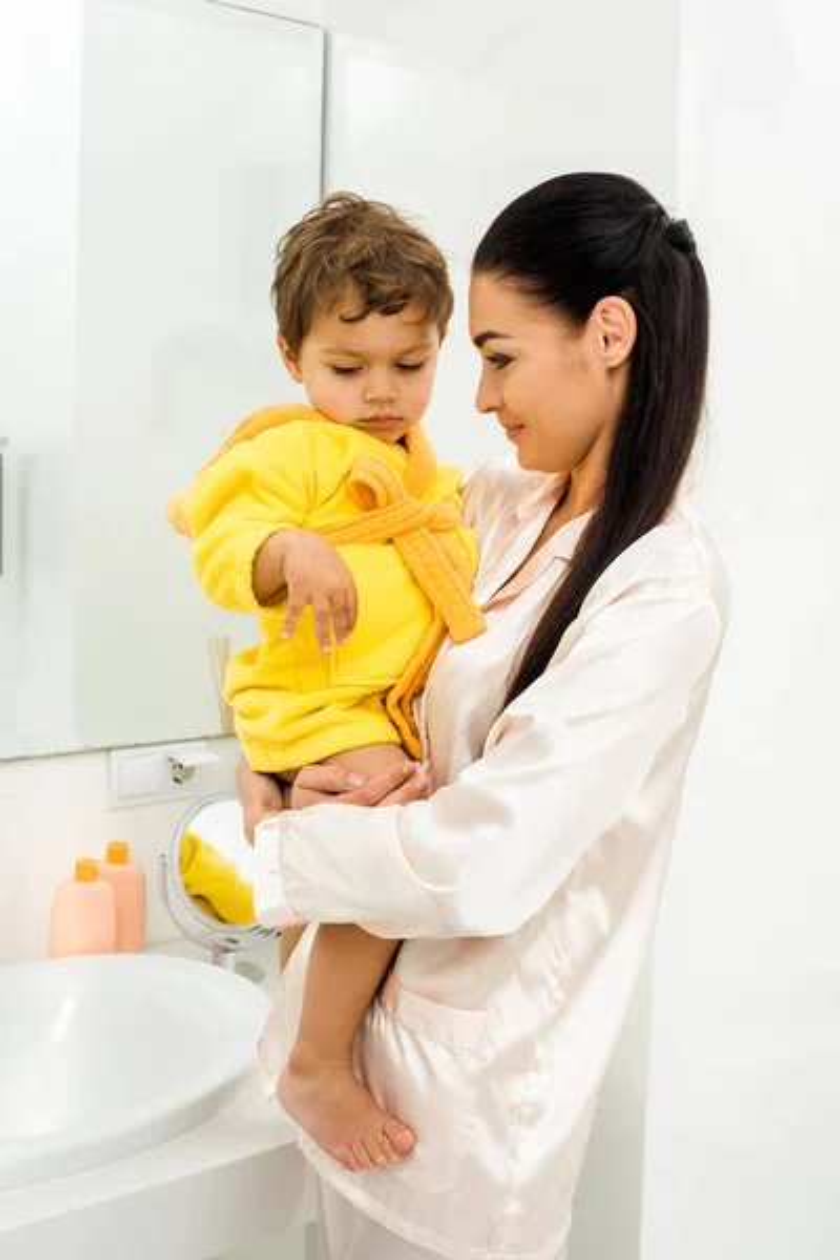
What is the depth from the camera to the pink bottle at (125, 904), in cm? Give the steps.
Opposite edges: (114, 840), (139, 951)
True size across the line of sight ≈ 15.1 cm
Apparent size = √((139 − 114)² + (951 − 840)²) = 114 px
Focal length ≈ 1350 px
Distance from the camera = focal length × true size / apparent size = 1350 × 15.1 / 114 = 178.8 cm
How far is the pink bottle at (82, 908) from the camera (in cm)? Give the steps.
Opposite edges: (82, 858), (82, 956)
True size across the line of sight ≈ 12.6 cm
Apparent size = 956 − 858 = 98 px
Distance from the camera = focal length × true size / apparent size = 1350 × 12.6 / 98 = 173.6 cm
